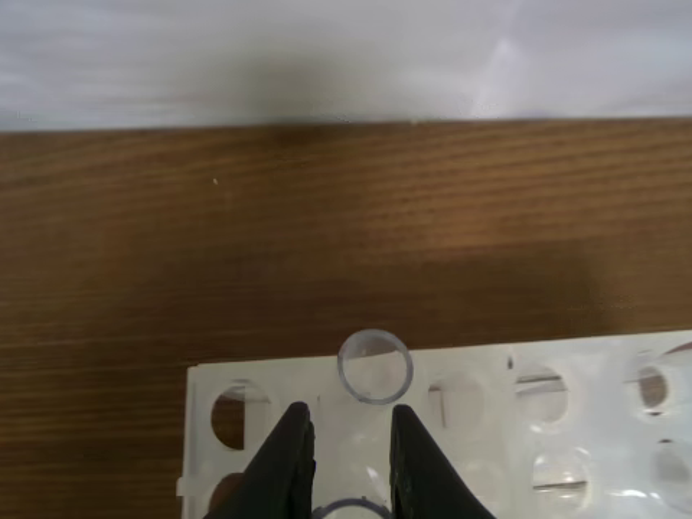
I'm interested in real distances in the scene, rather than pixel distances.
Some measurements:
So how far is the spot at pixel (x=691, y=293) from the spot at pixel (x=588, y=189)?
About 7.5 centimeters
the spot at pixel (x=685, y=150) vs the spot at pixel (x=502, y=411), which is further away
The spot at pixel (x=685, y=150)
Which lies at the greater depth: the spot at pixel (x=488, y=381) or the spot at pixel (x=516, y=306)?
The spot at pixel (x=516, y=306)
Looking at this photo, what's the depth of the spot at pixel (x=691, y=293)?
About 24.0 centimeters
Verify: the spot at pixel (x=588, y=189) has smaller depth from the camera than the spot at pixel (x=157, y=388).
Nope
